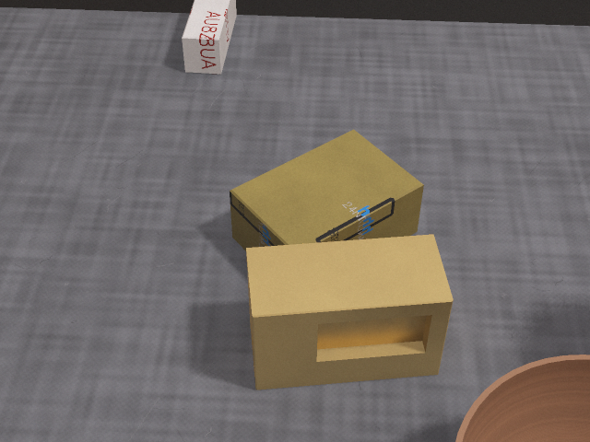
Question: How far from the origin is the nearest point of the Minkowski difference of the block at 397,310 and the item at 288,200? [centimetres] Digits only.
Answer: 0.9

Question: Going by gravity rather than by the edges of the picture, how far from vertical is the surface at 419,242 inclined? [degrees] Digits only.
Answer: 90

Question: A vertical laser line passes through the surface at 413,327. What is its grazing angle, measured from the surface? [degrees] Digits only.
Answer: 0

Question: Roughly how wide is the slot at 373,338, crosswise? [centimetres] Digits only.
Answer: 2.4

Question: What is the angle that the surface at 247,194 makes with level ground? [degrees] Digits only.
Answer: 0

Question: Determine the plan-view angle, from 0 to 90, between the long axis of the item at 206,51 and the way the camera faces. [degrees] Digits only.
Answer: 5

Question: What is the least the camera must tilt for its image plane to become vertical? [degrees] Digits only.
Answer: 45

